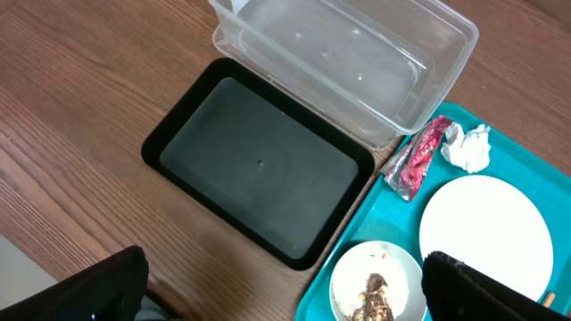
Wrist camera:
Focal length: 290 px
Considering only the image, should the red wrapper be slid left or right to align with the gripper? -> Left
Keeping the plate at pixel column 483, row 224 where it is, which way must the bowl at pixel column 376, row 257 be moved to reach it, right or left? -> Right
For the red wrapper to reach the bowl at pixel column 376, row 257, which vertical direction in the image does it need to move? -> Down
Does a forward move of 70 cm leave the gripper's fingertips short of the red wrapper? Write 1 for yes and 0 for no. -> 0
